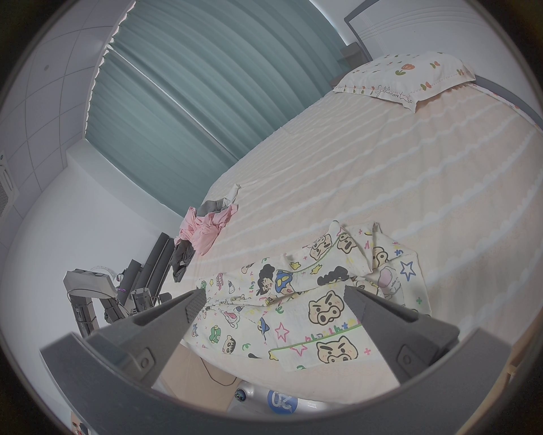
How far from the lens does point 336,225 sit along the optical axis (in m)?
0.231

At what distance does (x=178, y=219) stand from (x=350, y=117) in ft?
9.546

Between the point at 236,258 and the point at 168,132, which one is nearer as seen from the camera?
the point at 236,258

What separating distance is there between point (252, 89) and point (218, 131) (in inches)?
22.56

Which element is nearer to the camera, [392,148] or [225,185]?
[392,148]

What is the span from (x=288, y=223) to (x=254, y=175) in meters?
0.498

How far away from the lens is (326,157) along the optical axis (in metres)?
0.412

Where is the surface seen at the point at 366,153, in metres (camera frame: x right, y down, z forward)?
(0.237, -0.161, 0.307)

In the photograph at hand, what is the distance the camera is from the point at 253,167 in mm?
896

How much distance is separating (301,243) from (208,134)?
171.5cm

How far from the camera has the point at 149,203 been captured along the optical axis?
2.094 meters

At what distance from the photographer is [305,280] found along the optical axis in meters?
0.206

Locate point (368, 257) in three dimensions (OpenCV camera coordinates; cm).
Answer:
(12.8, 5.3, 16.9)

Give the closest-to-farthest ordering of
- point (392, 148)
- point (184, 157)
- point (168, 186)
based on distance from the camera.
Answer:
point (392, 148) → point (184, 157) → point (168, 186)

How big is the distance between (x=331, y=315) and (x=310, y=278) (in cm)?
6.3

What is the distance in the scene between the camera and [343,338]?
0.422 ft

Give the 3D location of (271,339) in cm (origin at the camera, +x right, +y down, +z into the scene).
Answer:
(0.1, 18.5, 18.3)

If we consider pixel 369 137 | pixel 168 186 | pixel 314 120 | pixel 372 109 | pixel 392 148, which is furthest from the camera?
pixel 168 186

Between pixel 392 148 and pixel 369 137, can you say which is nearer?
pixel 392 148

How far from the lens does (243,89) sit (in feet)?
3.666

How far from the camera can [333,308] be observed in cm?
15.3

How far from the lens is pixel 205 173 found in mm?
1835

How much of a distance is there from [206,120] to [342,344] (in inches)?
74.01
